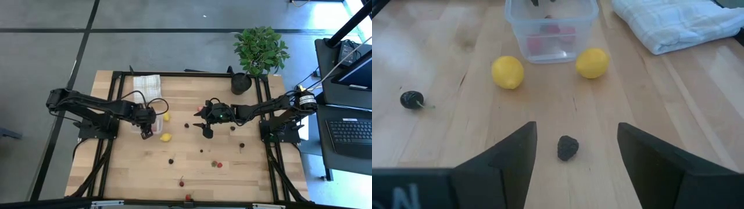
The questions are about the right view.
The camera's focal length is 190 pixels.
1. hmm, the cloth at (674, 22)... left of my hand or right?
My answer: right.
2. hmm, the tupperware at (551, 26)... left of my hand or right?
My answer: left.
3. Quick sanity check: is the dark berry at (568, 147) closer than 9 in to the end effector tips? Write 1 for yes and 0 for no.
1
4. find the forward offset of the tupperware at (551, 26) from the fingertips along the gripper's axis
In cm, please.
16.4 cm in the pointing direction.
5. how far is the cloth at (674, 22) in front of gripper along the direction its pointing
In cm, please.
24.6 cm or so.
